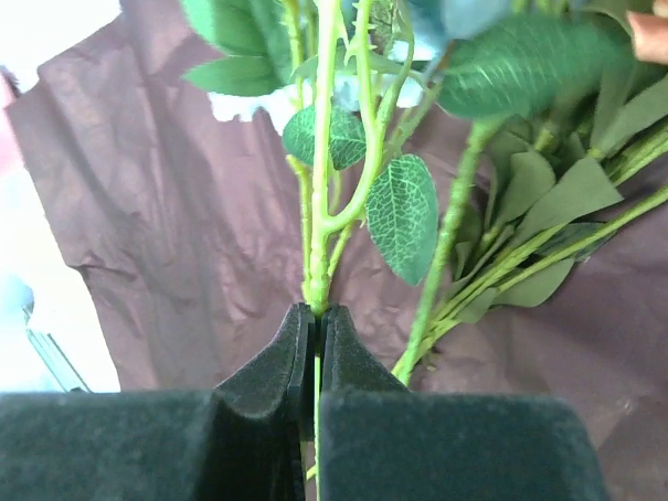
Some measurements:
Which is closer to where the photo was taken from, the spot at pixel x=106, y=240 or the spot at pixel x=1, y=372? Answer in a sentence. The spot at pixel x=106, y=240 is closer to the camera.
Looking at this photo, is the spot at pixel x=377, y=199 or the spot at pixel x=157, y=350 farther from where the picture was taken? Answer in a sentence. The spot at pixel x=157, y=350 is further.
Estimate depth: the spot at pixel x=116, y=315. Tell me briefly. Somewhere near 15.2 in.
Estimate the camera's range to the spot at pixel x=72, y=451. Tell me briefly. 1.2 in.
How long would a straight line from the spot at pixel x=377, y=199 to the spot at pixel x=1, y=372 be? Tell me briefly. ~33.6 in
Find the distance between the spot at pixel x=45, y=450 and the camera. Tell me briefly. 1.2 in or so.
